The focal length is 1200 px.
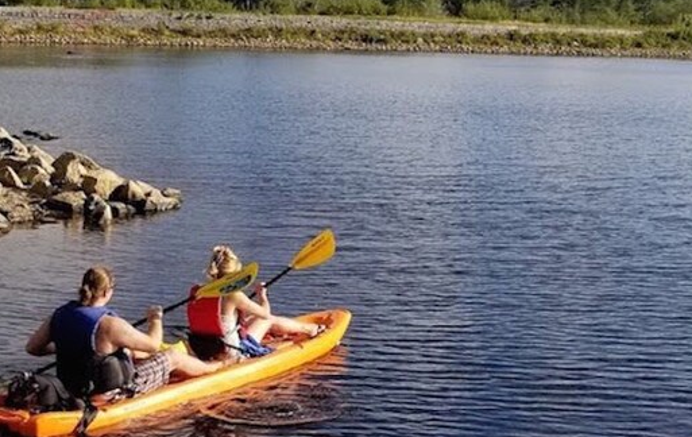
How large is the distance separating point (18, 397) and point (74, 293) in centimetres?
544

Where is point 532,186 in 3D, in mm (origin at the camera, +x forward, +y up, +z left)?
(27636, 722, -4250)

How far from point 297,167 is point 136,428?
18.6m

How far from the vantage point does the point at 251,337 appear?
14.1 m

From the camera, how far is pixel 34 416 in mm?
11127

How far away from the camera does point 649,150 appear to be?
36.2m

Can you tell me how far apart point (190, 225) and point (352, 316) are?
6.60 metres

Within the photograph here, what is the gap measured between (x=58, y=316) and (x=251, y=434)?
7.28 ft

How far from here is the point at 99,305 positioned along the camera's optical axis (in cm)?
1158

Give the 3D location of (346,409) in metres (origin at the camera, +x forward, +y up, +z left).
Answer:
(12.54, -2.00, 0.00)

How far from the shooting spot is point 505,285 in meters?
18.1

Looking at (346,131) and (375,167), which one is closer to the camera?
(375,167)

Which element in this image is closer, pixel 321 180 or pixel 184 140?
pixel 321 180

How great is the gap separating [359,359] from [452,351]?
3.86 ft

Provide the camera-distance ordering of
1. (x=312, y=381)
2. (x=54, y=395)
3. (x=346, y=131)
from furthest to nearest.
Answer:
(x=346, y=131)
(x=312, y=381)
(x=54, y=395)

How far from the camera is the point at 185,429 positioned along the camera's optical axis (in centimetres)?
1179

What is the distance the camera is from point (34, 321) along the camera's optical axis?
15.2m

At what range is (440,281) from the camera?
18.2 m

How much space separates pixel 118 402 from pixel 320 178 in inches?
663

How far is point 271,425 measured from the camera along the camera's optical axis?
1206cm

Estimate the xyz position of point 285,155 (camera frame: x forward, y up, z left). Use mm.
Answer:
(32130, 1680, 1628)

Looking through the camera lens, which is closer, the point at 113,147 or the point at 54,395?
the point at 54,395

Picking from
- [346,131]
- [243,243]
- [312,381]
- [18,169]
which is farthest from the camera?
[346,131]
